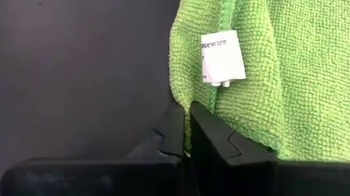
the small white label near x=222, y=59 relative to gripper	0.6 inches to the right / 1.0 inches up / 0.1 inches forward
